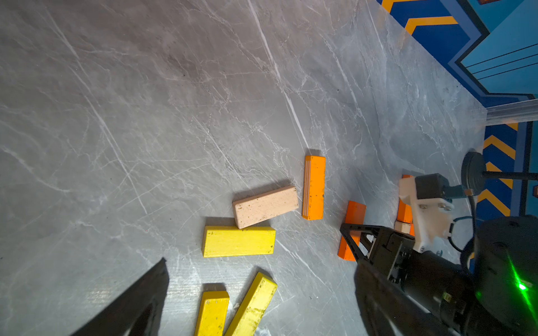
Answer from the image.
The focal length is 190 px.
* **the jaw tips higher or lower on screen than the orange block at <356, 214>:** lower
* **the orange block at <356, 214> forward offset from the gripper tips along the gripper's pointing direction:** 18.9 cm
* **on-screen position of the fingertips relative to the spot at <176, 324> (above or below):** above
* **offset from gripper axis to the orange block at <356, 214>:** right by 15.9 cm, then down by 12.6 cm
